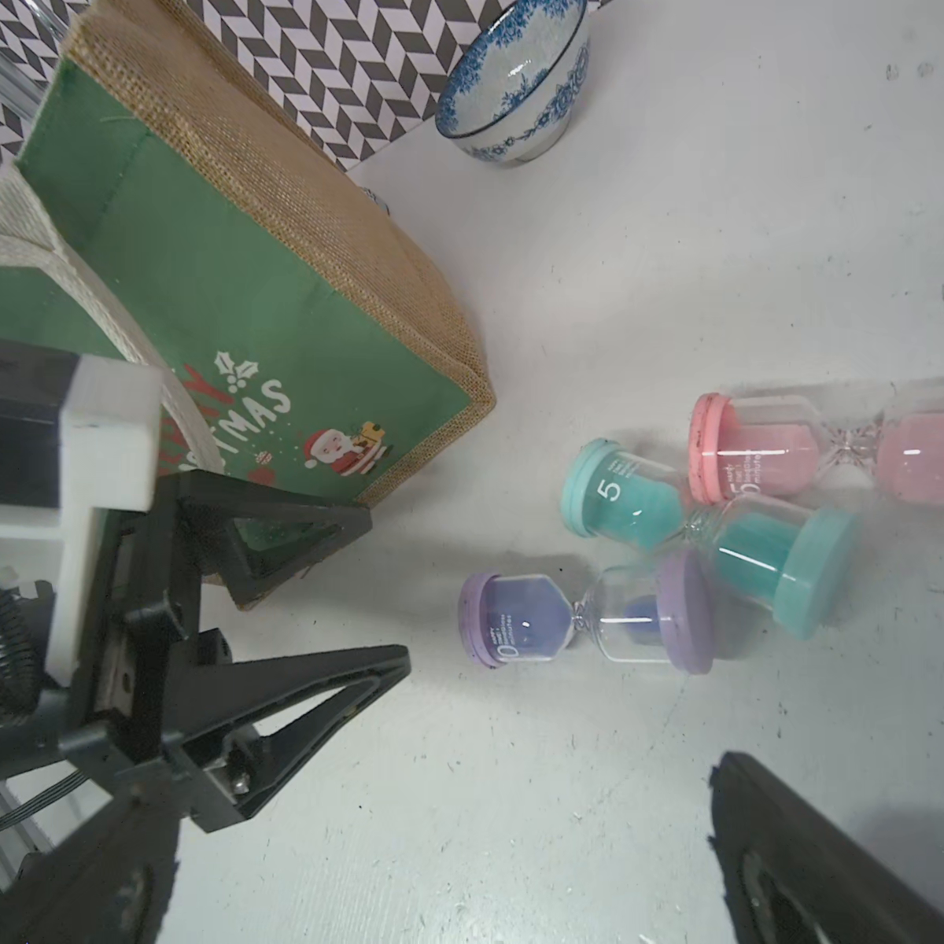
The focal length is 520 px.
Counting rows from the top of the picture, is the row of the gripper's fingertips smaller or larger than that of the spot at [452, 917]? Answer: smaller
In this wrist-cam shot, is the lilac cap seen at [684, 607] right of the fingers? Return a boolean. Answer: true
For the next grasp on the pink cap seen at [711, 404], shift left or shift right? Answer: right
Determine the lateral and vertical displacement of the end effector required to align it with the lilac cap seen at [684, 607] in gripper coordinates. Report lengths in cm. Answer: 9.7 centimetres to the right, 3.1 centimetres down
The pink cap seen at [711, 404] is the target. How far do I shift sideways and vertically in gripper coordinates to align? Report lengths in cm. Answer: 12.0 centimetres to the right, 2.3 centimetres up
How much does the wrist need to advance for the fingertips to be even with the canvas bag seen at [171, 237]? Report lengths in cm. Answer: 17.9 centimetres
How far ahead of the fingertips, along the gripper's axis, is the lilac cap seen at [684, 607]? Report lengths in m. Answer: 0.091 metres
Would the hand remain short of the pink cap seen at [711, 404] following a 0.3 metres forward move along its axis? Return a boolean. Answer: false
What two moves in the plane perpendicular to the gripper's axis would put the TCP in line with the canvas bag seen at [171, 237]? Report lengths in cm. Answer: 10.3 centimetres to the left, 8.0 centimetres up
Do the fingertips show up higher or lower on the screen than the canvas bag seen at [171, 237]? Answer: lower
